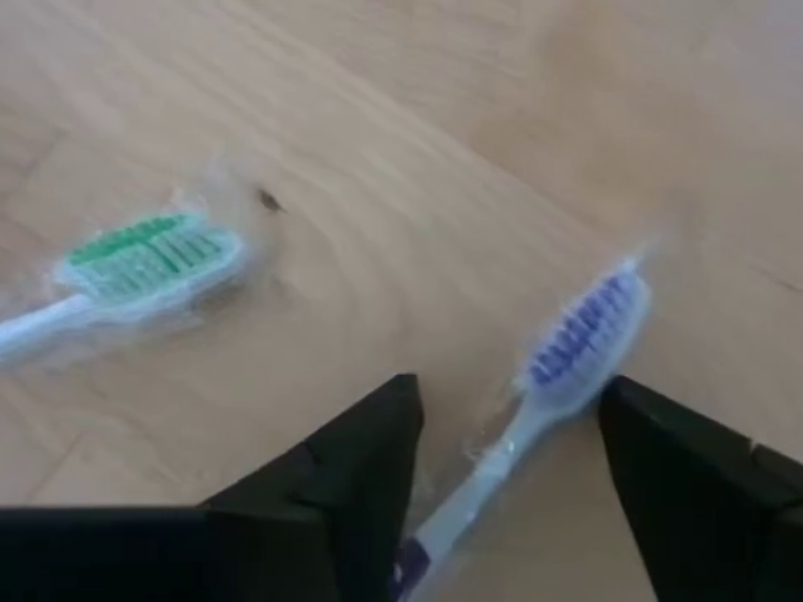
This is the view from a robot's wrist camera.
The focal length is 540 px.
Prompt: If the image were mistakenly rotated 180 degrees, which side of centre would the purple toothbrush at pixel (x=561, y=377) land on, left or right?
Response: left

Prompt: If the aim is to nudge the green toothbrush at pixel (x=92, y=285) so it ends up nearer the purple toothbrush at pixel (x=561, y=377), should the gripper contact the green toothbrush at pixel (x=92, y=285) on its left or right side from the camera's perspective?
Response: left

Prompt: Moving your eyes upward from the bottom of the picture, which do you hit first: the purple toothbrush at pixel (x=561, y=377) or the green toothbrush at pixel (x=92, y=285)?
Response: the purple toothbrush

Prompt: Would the green toothbrush at pixel (x=92, y=285) survive a crop that discards the right half of the image?
Response: yes

